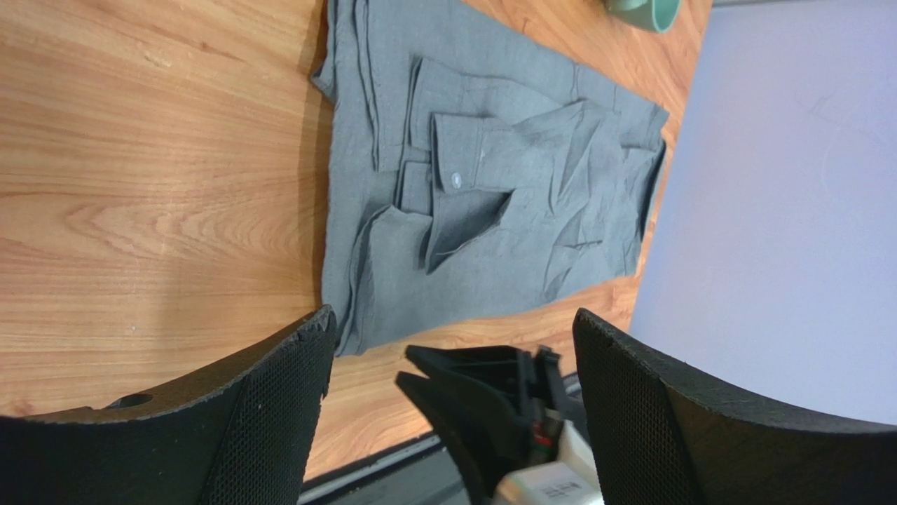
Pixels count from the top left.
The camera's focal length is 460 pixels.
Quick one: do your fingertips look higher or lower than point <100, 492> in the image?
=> In the image, the fingertips appear higher than point <100, 492>.
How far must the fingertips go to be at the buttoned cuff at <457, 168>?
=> It measures 20.3 centimetres.
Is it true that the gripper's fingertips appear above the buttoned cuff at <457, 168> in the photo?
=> No.
